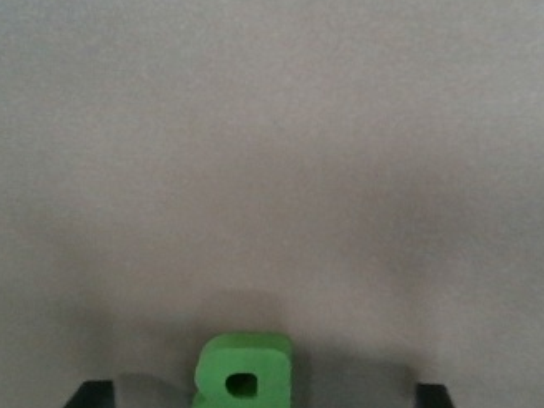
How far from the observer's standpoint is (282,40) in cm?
13.8

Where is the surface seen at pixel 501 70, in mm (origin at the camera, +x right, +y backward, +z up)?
(50, -135, 29)

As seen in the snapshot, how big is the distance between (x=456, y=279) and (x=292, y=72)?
0.199ft

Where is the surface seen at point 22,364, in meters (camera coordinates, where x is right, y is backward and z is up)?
(-0.062, -0.163, -0.040)

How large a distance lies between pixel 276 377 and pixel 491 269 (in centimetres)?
5.6

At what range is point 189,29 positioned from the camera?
139 mm

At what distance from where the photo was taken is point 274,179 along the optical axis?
146mm

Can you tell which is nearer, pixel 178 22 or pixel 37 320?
pixel 178 22

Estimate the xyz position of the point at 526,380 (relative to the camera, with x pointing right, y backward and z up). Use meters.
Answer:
(0.061, -0.152, -0.043)

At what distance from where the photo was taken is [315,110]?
0.463 ft

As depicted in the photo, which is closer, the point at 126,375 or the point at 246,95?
the point at 246,95

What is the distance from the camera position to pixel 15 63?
5.71 inches

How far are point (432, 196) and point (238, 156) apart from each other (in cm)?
4.5

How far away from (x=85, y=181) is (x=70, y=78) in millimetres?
23

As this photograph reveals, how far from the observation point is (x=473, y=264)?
5.77 inches

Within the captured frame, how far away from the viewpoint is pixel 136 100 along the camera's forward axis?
0.144 metres

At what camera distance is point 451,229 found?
0.476ft

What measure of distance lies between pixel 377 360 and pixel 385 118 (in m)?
0.058

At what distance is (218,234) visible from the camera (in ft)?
0.494
